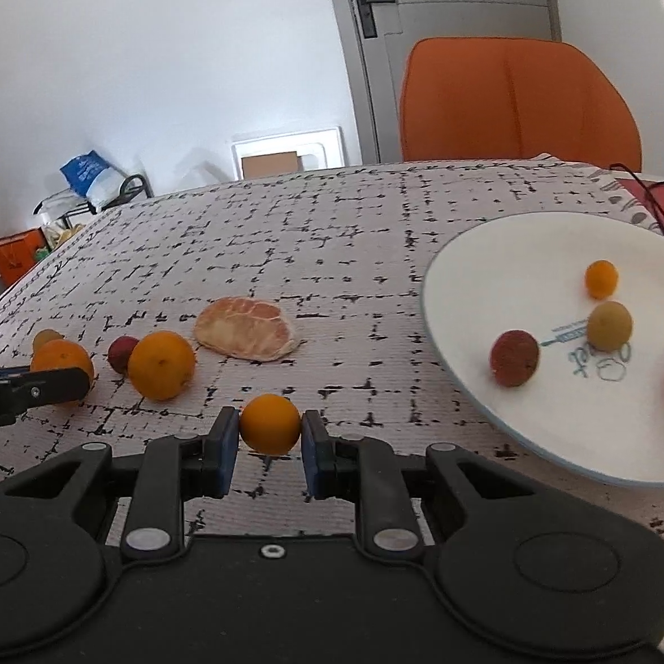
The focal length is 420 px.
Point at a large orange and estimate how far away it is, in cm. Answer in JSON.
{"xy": [162, 361], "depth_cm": 21.8}
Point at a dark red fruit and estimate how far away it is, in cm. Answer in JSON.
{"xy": [516, 350], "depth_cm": 16.9}
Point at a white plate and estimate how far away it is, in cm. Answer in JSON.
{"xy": [607, 417], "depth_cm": 14.7}
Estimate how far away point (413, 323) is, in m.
0.24
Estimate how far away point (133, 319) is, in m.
0.30
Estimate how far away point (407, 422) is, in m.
0.18
